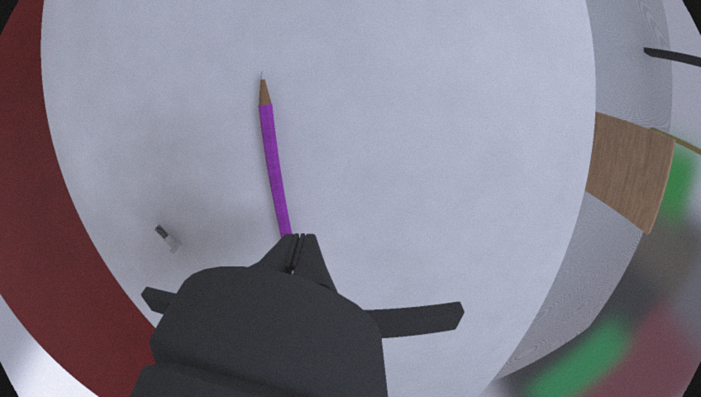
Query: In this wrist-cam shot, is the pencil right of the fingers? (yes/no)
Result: no
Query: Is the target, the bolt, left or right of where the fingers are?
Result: left
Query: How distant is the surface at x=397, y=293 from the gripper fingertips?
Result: roughly 0.141 meters
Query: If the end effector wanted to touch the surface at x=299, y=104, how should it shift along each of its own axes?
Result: left: 0.006 meters, up: 0.060 meters, forward: 0.056 meters
